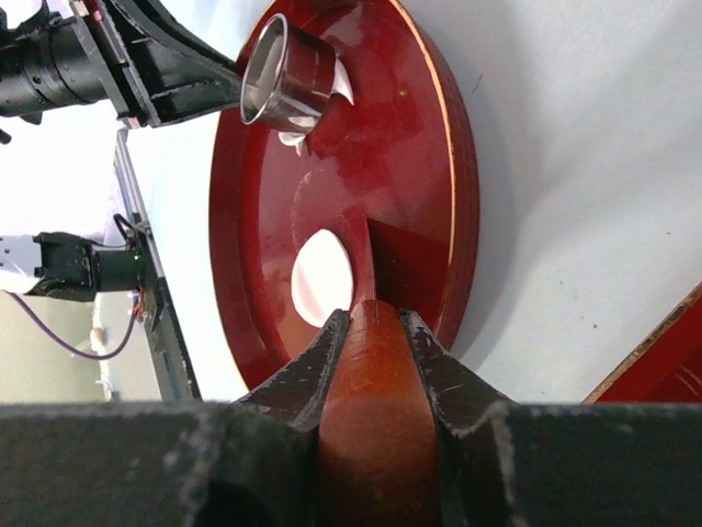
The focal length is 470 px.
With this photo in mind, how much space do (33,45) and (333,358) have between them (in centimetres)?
36.7

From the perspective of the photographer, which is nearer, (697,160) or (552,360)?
(697,160)

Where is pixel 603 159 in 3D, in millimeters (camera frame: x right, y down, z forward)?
(94, -38, 168)

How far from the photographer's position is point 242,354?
401 millimetres

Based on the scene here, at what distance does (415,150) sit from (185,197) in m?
0.41

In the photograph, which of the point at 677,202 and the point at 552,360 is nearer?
the point at 677,202

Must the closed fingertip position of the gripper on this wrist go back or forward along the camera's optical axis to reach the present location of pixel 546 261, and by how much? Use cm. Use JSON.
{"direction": "forward", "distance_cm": 4.0}

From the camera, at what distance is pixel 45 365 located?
1.38 m

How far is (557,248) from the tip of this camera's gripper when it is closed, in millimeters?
86

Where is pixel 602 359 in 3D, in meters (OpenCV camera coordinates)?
(0.095, 0.036, 0.171)

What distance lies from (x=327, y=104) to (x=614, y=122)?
0.18m

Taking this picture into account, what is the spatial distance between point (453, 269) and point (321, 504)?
15.2 cm

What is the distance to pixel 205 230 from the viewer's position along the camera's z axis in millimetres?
527

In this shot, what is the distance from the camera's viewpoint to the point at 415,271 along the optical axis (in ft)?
0.80

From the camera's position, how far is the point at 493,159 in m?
0.21

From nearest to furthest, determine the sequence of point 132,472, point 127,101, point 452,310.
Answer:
point 132,472, point 452,310, point 127,101

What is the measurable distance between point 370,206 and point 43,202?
917 millimetres

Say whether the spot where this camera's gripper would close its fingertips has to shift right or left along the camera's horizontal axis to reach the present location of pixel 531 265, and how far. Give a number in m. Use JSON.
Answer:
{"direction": "right", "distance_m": 0.068}

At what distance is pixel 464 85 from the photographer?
0.727 ft

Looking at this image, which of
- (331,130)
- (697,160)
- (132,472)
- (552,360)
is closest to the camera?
(132,472)

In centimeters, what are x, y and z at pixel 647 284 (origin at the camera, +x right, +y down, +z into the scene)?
(10.3, 0.7, 15.7)

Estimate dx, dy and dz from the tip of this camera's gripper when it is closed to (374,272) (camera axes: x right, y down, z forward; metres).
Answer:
(0.005, -0.013, 0.112)

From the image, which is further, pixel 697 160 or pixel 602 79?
pixel 602 79

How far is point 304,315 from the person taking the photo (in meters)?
0.32

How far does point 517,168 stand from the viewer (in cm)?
19.9

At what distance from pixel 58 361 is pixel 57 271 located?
0.92 m

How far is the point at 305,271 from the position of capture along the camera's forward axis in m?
0.33
